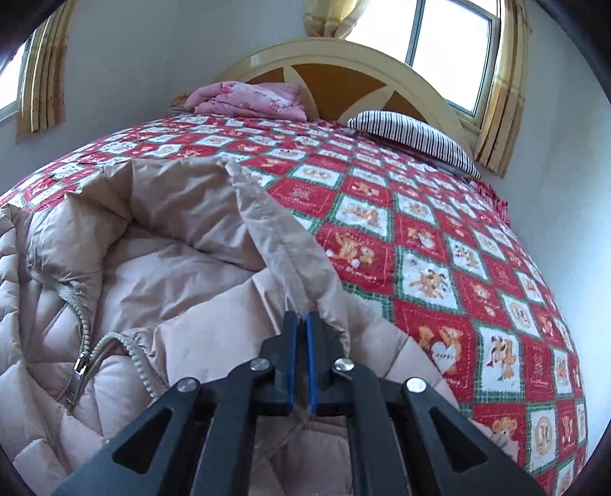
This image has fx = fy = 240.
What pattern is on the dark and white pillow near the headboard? Stripes
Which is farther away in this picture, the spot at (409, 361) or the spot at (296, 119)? The spot at (296, 119).
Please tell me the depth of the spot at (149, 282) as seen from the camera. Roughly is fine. Approximately 5 inches.
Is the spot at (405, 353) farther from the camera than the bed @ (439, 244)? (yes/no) No.
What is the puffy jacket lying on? The puffy jacket is lying on the bed.
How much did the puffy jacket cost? I can't tell what the jacket cost from this photo.
